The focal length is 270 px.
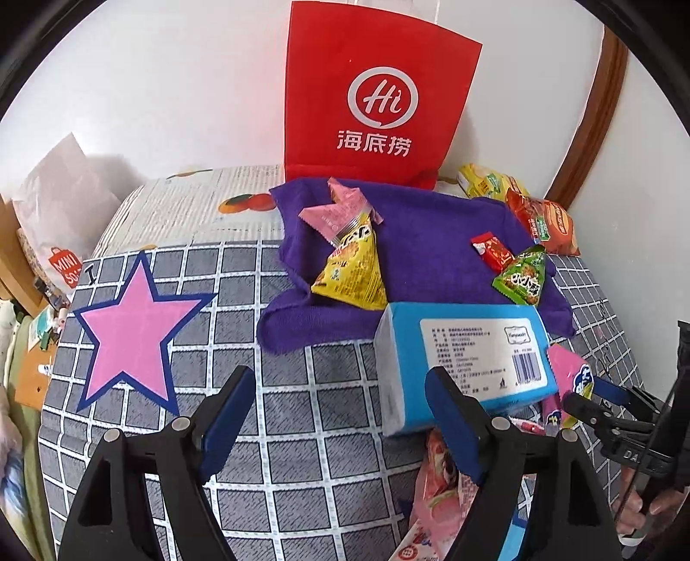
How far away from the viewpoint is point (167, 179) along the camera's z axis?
0.353 metres

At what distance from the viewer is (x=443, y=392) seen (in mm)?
91

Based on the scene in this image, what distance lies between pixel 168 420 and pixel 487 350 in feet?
0.827

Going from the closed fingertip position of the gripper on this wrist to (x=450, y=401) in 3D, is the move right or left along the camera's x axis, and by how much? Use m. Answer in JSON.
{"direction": "right", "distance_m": 0.040}

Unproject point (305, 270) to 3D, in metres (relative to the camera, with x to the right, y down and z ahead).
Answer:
(-0.030, -0.025, 0.227)

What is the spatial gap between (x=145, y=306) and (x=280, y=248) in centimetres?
15.5

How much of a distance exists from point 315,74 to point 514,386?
349 mm

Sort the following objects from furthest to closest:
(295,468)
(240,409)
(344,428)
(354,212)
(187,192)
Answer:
(187,192) → (354,212) → (344,428) → (295,468) → (240,409)

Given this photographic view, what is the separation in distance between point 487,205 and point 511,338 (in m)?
0.267

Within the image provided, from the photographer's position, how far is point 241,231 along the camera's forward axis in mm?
293

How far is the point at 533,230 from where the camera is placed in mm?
333

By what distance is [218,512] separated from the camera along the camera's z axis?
12.9 centimetres

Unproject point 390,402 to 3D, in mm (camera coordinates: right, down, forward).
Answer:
(35, 70, 172)

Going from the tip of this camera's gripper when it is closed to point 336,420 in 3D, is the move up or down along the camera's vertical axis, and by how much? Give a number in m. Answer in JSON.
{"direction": "down", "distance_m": 0.057}

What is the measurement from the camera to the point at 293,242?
24.8 centimetres

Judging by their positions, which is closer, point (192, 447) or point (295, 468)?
point (192, 447)

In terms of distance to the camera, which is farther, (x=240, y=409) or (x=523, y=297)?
(x=523, y=297)

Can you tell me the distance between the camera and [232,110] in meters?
0.312

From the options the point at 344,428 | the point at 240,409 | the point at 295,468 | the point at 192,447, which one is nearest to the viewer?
the point at 192,447

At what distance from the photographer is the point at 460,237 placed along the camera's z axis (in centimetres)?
33.3

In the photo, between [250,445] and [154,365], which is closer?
[250,445]

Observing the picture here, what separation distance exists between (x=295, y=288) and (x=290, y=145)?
0.668 feet

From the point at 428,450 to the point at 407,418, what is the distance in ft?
0.168

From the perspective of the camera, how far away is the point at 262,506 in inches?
5.47

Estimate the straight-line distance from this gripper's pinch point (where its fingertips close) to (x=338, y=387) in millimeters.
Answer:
81

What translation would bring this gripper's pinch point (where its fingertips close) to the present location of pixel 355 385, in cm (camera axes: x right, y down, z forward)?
(1.3, 3.3, 7.5)

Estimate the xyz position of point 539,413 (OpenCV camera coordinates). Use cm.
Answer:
(20.6, 11.7, 19.8)
